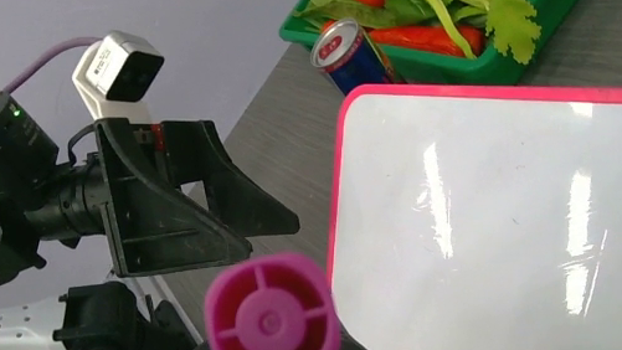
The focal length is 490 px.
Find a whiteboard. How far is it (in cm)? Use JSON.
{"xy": [510, 235], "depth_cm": 24.7}
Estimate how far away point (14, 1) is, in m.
0.619
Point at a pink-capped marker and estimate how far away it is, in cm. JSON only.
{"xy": [273, 334], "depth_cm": 6.5}
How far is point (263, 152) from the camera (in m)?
0.678
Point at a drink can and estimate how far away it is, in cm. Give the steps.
Position in the image: (345, 52)
Edge pixels: (333, 81), (375, 46)
Size in pixels = √((375 - 333)² + (81 - 46)²) = 55 px
Real size ≈ 4.6 cm
Depth = focal length · real size / size in pixels = 490 · 4.6 / 55 = 41.0 cm
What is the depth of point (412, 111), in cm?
26.4
